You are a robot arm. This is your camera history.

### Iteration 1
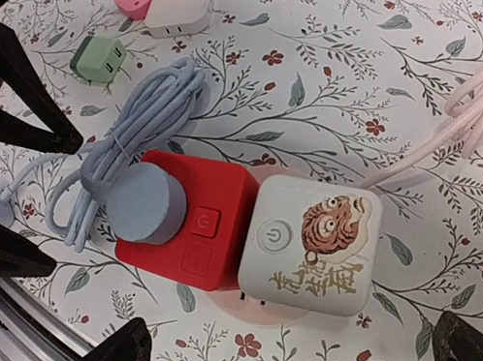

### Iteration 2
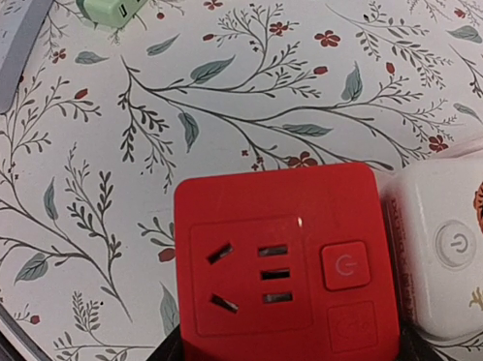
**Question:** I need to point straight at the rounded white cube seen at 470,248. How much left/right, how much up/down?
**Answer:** Right by 2 inches, up by 1 inch

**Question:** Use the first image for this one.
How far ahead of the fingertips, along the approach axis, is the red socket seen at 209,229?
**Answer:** About 2 inches

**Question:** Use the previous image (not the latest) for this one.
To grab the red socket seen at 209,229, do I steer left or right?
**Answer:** Left

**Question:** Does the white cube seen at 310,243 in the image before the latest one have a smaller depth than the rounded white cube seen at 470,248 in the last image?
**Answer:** No

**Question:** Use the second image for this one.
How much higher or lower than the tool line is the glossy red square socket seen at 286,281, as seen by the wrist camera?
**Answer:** Up by 1 inch

